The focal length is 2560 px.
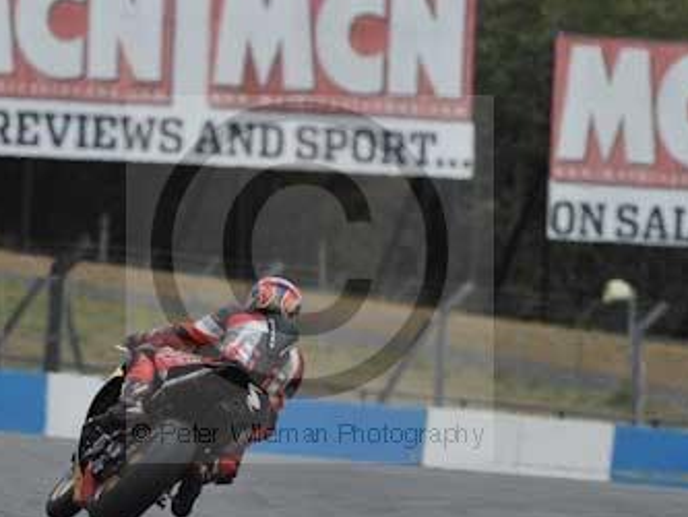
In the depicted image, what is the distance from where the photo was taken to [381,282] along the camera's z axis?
4110cm

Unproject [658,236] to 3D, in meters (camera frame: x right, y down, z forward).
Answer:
(4.21, -0.29, 34.41)

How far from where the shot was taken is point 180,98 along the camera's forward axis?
111 ft

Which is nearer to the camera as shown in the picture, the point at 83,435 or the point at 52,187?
the point at 83,435

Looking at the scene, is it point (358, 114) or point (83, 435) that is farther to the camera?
point (358, 114)

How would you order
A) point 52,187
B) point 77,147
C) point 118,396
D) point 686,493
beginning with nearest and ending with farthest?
point 118,396 → point 686,493 → point 77,147 → point 52,187

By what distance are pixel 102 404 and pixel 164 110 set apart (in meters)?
20.5

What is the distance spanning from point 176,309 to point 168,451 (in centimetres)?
1869

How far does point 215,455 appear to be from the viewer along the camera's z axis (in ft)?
42.8

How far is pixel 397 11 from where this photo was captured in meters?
34.3

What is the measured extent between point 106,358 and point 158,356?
21.6m

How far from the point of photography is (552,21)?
57518 millimetres

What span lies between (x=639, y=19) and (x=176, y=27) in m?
26.3

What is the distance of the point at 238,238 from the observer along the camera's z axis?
44640mm

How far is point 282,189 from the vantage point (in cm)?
4825

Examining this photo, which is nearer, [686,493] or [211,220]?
[686,493]

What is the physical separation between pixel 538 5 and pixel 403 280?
16340 mm

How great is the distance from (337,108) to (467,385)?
16.4 ft

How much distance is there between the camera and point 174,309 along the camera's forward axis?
103 ft

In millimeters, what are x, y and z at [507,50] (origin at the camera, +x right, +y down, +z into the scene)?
(3615, -4600, 56842)

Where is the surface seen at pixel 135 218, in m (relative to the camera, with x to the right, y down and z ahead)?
(-3.62, -0.70, 44.40)

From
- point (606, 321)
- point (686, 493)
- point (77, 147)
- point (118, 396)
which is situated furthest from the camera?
point (606, 321)

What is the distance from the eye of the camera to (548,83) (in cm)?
5481
